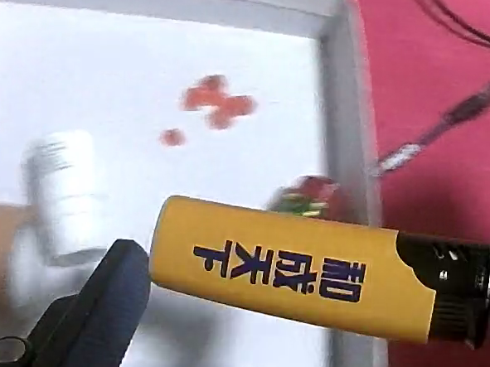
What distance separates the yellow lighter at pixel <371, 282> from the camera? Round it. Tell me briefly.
The depth at the yellow lighter at pixel <371, 282> is 10cm.

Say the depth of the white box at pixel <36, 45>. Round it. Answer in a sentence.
The distance between the lens and the white box at pixel <36, 45> is 29cm.

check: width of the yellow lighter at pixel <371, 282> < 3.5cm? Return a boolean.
true

